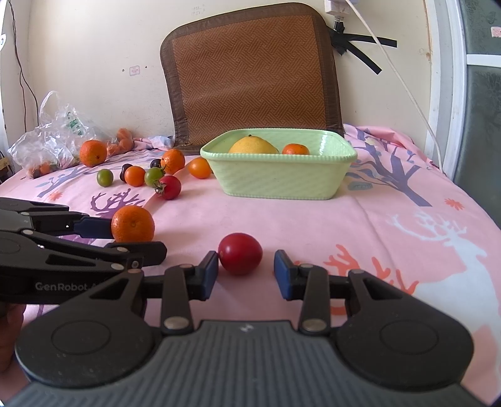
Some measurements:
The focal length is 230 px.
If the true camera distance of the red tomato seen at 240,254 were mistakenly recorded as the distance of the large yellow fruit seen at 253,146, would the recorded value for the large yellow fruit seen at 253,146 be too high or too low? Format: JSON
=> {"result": "too low"}
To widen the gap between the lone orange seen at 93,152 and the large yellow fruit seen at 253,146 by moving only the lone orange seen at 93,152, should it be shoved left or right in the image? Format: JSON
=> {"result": "left"}
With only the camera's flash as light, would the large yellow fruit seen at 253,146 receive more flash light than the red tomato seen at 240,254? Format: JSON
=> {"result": "no"}
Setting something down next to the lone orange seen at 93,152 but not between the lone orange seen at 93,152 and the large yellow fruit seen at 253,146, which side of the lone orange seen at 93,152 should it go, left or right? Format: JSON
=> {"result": "left"}
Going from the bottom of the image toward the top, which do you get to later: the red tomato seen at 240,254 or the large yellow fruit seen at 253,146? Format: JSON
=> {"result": "the large yellow fruit"}
